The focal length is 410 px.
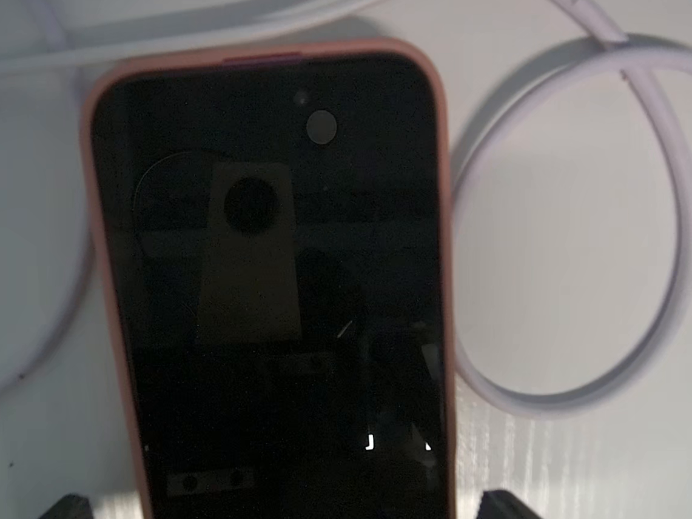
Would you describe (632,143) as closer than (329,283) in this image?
No

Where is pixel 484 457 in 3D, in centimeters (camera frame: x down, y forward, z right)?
(4.8, 11.3, 3.5)

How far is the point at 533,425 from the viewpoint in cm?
11.5

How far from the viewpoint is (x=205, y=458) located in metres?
0.084

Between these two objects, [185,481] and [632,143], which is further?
[632,143]

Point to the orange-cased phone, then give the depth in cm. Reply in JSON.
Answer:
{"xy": [271, 287], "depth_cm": 8.2}

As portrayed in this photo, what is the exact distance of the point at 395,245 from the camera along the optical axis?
0.087 m

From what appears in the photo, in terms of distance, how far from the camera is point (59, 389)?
0.085m

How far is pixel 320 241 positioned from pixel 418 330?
28mm

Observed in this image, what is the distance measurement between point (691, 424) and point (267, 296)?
0.122 meters

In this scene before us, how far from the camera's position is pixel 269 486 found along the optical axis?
0.088m

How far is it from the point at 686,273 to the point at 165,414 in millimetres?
131

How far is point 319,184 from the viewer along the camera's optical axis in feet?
0.268

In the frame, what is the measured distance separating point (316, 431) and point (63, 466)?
0.199ft

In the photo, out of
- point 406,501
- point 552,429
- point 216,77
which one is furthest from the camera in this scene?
point 552,429

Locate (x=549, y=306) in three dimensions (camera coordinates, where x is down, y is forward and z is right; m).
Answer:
(0.011, 0.110, 0.049)

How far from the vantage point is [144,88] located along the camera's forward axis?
7.2cm

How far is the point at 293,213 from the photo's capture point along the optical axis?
0.081 metres
